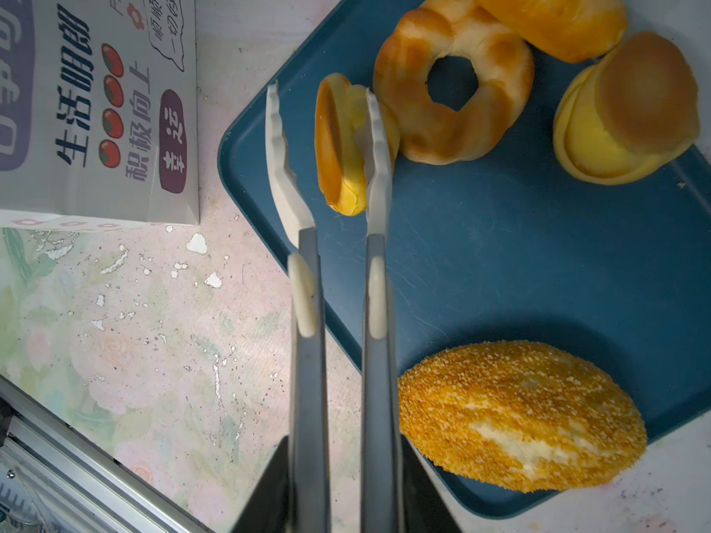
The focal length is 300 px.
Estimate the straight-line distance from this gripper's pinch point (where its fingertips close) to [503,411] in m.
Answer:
0.144

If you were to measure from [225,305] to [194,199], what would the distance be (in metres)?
0.095

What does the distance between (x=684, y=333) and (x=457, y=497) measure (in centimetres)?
20.6

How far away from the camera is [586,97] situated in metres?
0.174

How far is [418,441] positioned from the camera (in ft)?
0.723

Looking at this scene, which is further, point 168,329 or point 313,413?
point 168,329

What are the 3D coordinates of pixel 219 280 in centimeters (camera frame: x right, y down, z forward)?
(-12.9, 1.3, 27.6)

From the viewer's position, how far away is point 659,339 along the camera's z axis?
0.230 metres

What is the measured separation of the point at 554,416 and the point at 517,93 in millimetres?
190

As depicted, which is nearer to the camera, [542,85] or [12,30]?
[12,30]

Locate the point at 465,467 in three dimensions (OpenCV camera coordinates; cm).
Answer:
(7.6, 13.2, 21.0)

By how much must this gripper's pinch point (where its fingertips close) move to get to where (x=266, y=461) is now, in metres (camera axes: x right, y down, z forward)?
(-0.082, 0.126, 0.192)

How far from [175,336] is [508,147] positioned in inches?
13.01

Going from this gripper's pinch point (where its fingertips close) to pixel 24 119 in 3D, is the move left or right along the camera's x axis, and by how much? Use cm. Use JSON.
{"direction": "left", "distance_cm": 15.2}

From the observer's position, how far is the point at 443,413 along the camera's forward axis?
0.687ft

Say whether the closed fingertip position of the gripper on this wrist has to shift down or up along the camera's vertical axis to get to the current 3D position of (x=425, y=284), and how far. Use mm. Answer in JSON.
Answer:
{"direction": "up", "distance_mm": 40}

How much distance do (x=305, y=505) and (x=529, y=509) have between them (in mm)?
272

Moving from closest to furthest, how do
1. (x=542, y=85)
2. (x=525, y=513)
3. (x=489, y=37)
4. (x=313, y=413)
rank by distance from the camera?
(x=313, y=413), (x=489, y=37), (x=542, y=85), (x=525, y=513)

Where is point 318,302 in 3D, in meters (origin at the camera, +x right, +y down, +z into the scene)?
(-0.010, 0.010, 0.082)

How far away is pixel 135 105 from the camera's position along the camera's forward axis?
19.6 cm

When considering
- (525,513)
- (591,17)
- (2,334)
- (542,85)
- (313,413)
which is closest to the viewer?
(313,413)

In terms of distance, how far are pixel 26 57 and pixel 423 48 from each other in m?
0.217

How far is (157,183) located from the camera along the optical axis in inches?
8.77

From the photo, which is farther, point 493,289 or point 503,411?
point 493,289

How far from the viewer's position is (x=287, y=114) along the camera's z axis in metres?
0.252

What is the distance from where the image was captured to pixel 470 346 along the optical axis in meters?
0.227

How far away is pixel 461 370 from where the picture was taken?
211mm
